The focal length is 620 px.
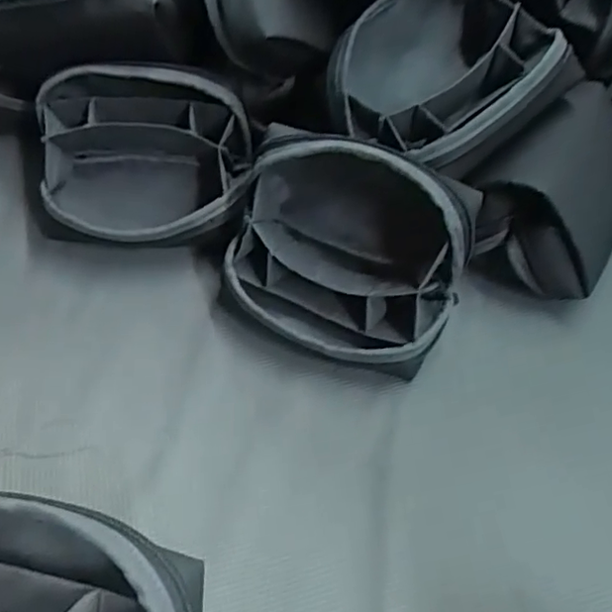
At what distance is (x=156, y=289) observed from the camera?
0.495 meters

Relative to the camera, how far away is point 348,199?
0.476 meters

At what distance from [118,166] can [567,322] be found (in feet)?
1.308

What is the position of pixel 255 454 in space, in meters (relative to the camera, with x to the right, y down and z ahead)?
(-0.032, 0.095, 0.397)

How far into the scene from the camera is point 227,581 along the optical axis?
0.349m

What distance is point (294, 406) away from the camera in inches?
16.55

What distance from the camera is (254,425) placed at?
0.410 metres

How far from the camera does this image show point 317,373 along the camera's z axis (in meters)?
0.445

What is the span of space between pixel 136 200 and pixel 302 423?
0.830 feet

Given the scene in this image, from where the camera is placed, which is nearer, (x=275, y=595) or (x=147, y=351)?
(x=275, y=595)

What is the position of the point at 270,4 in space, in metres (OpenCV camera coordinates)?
(-0.025, -0.215, 0.439)

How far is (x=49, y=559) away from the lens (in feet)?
0.912

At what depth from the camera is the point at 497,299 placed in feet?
1.658

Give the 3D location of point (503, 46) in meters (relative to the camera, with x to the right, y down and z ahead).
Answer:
(0.148, -0.194, 0.461)

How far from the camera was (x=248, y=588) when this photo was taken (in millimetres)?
347

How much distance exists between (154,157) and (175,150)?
0.019 metres

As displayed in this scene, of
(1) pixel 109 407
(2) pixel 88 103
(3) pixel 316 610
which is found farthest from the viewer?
(2) pixel 88 103

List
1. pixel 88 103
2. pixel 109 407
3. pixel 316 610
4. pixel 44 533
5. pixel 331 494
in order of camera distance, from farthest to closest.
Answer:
1. pixel 88 103
2. pixel 109 407
3. pixel 331 494
4. pixel 316 610
5. pixel 44 533

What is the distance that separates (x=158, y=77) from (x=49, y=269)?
0.600 ft

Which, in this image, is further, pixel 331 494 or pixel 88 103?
pixel 88 103

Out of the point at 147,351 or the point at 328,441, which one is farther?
the point at 147,351

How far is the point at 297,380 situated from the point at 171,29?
296 millimetres

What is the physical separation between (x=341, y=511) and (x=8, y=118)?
504 mm
